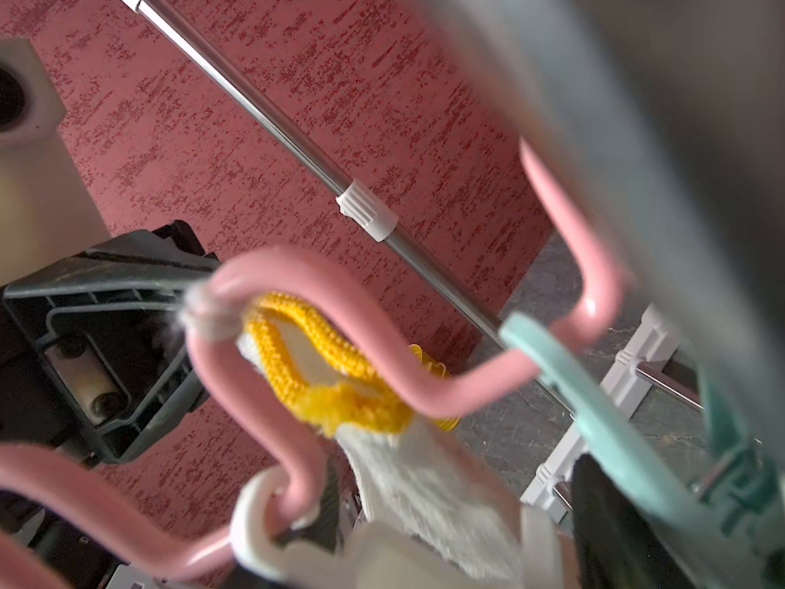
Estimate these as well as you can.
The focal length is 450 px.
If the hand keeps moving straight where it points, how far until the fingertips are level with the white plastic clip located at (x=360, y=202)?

28.1 cm forward.

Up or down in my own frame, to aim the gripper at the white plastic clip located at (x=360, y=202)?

Down.

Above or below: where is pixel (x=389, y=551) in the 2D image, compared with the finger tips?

Below.

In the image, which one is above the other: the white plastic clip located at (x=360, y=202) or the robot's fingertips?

The white plastic clip located at (x=360, y=202).

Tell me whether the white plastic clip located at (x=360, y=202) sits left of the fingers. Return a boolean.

true

